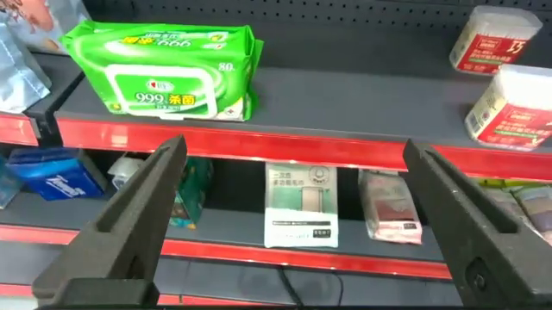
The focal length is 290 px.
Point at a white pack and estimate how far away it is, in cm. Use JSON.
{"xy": [302, 185], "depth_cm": 65.2}
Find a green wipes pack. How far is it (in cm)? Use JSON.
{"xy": [169, 71], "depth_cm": 29.8}
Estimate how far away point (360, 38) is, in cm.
50.8
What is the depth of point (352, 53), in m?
0.48
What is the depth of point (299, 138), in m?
0.36
